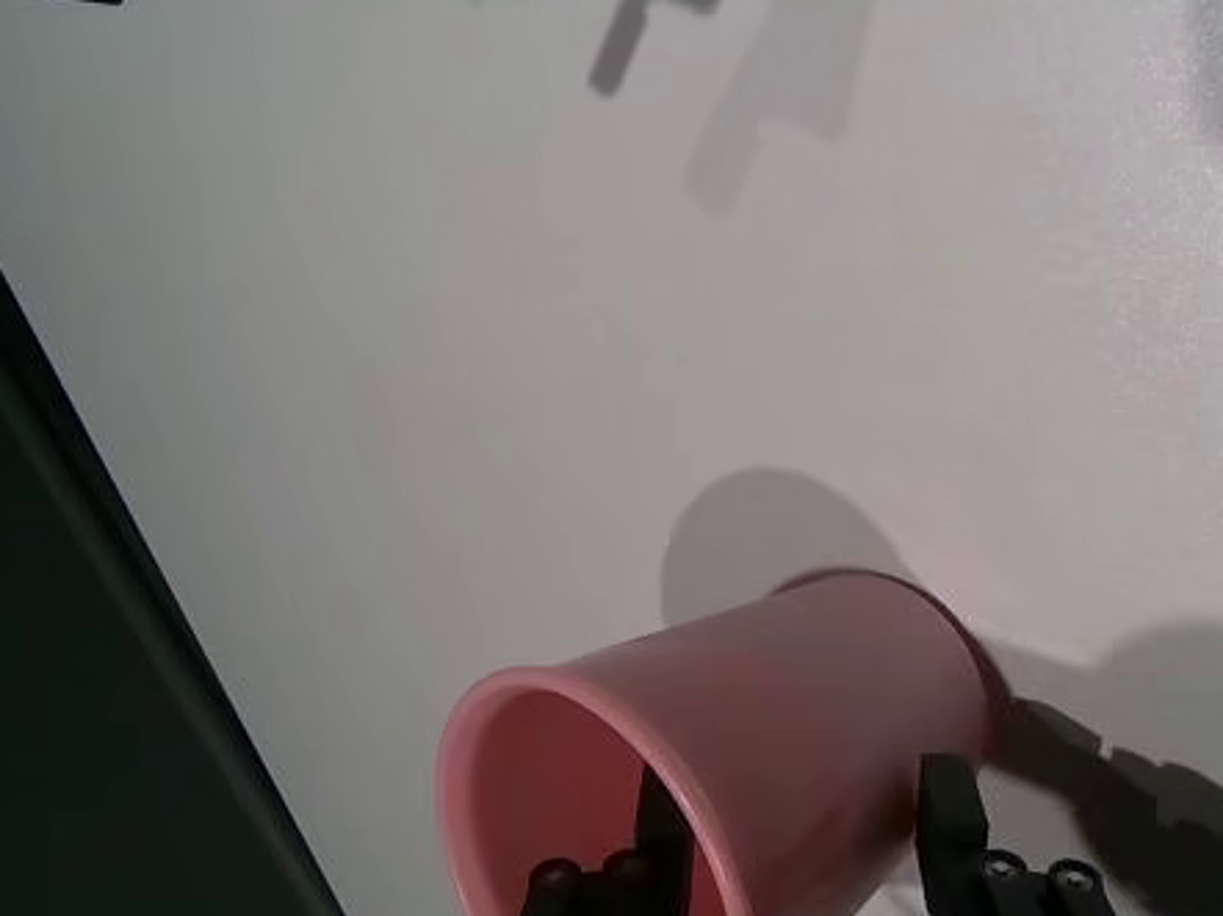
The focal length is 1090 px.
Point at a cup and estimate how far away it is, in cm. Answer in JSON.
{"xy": [759, 723], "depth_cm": 15.7}
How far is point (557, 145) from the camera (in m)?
0.246
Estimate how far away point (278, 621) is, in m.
0.374
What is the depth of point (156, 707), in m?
0.828
